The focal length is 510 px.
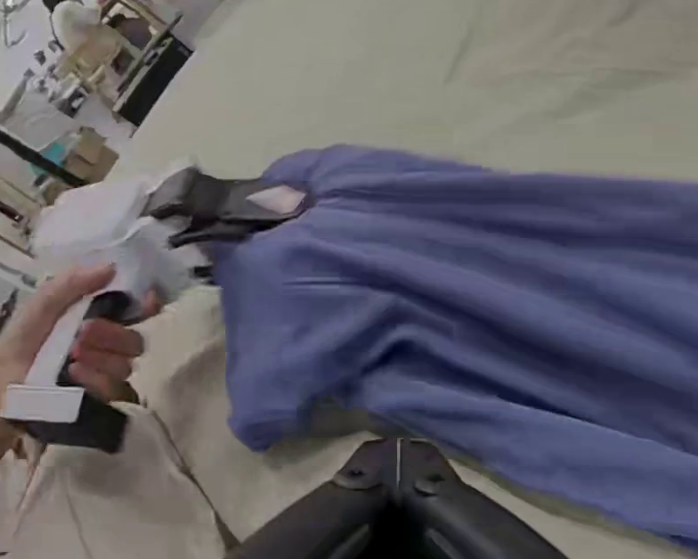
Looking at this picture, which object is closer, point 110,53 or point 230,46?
point 230,46

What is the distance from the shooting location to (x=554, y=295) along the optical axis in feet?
0.763

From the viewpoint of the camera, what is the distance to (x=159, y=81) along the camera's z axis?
181.0 cm

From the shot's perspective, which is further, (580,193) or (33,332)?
(33,332)

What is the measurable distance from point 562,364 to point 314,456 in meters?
0.166

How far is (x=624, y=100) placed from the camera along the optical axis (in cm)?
26.7

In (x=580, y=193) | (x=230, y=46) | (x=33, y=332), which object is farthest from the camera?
(x=230, y=46)

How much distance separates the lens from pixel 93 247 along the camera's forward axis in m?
0.338

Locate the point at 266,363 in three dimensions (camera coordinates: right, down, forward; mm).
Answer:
(-51, 51, 307)

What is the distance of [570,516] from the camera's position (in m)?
0.204

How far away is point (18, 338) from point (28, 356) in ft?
0.051

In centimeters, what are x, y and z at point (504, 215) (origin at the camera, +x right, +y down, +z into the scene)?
(8.2, -3.4, 25.9)

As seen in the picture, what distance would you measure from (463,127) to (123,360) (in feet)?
0.987

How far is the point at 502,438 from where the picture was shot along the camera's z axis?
231 millimetres

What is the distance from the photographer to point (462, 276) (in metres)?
0.255

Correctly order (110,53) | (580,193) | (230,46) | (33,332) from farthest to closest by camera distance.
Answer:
(110,53) > (230,46) > (33,332) > (580,193)

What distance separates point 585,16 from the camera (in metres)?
0.316

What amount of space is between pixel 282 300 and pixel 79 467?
25.0 cm

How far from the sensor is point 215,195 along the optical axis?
351mm

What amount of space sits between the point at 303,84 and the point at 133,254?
33.0 centimetres

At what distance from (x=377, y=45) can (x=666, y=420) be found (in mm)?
453

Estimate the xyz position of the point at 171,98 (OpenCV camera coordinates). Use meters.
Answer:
(-0.382, -0.374, 0.989)

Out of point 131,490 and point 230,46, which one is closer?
point 131,490
